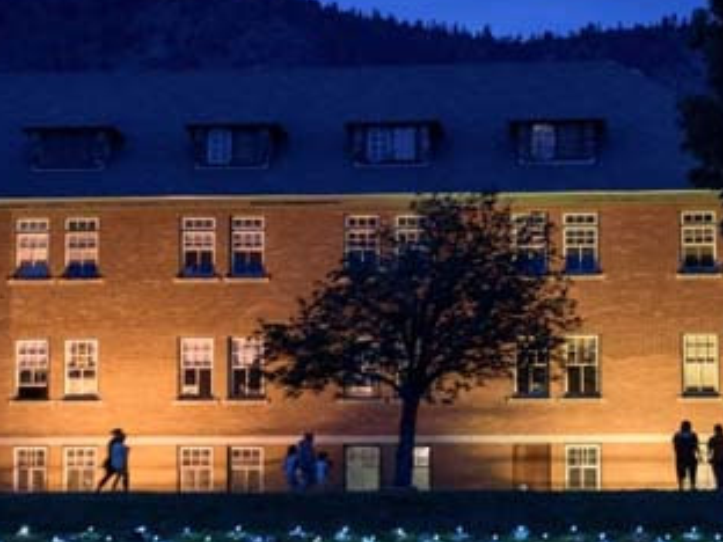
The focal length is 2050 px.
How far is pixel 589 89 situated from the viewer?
5930 centimetres

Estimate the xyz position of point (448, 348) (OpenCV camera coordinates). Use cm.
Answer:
(203, 181, 4799)

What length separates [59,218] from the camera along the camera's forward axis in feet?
186

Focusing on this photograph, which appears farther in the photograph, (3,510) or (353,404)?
(353,404)

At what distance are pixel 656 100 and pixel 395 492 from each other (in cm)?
2399

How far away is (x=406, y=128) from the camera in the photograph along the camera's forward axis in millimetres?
57480

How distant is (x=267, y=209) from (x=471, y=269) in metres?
10.1

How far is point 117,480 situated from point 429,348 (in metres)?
8.02

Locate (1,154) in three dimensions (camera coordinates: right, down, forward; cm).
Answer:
(-1025, -333, 5828)

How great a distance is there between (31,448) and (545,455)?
13961mm

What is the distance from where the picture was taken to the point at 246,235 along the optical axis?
56.5 metres

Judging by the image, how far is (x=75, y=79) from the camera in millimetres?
61841

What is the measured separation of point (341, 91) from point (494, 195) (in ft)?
35.6

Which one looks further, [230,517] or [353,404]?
[353,404]

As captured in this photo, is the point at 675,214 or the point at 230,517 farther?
the point at 675,214

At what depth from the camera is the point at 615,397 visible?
55.3 metres

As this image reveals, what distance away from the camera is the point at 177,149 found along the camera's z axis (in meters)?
58.3

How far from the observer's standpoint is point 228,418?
183 ft

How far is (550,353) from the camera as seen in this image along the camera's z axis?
5262cm

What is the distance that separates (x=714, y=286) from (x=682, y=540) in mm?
26029

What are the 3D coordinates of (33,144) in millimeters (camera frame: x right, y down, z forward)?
(-9315, -3589, 58218)
